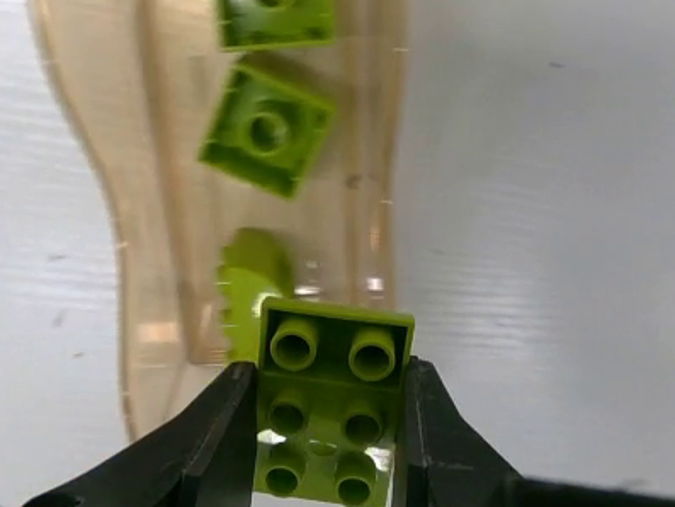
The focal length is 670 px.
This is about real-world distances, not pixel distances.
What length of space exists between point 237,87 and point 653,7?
0.131 m

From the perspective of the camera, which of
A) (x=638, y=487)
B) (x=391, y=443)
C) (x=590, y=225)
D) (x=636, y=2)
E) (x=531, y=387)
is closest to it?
(x=391, y=443)

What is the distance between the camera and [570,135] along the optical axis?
0.227m

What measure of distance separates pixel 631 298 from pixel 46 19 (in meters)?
0.224

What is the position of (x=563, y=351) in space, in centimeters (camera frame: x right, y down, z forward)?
(8.9, 3.9, 26.2)

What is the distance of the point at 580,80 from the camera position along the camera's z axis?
22.0 centimetres

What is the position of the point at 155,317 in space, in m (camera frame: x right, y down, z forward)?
(-0.068, 0.024, 0.249)

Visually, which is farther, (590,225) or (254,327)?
(590,225)

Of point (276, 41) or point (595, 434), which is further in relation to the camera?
point (595, 434)

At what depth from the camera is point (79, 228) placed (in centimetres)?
23.4

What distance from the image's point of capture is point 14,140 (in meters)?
0.221

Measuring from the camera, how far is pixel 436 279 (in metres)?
0.247

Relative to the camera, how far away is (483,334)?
0.257 meters

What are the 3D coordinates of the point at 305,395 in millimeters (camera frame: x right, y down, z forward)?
(-7, 30, 137)

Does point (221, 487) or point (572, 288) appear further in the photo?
point (572, 288)

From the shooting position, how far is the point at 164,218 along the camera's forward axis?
0.764 feet

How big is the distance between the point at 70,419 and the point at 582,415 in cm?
21.2

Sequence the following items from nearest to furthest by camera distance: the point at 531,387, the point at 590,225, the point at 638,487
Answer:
1. the point at 590,225
2. the point at 531,387
3. the point at 638,487

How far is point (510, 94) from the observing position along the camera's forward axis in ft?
0.727

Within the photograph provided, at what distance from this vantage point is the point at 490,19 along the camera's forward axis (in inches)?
8.35

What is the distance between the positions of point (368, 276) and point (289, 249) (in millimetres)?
30

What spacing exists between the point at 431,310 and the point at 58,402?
153 mm
